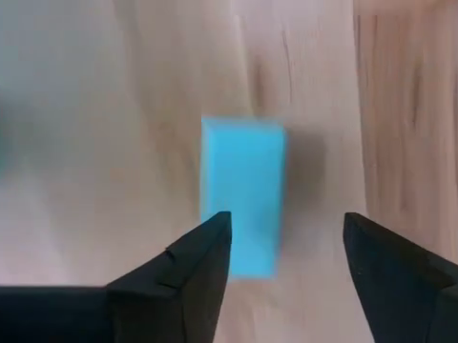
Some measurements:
The hand-frame displacement from the fingertips to the teal block at (241, 208) is 2cm to the left, 0cm up and 1cm forward.
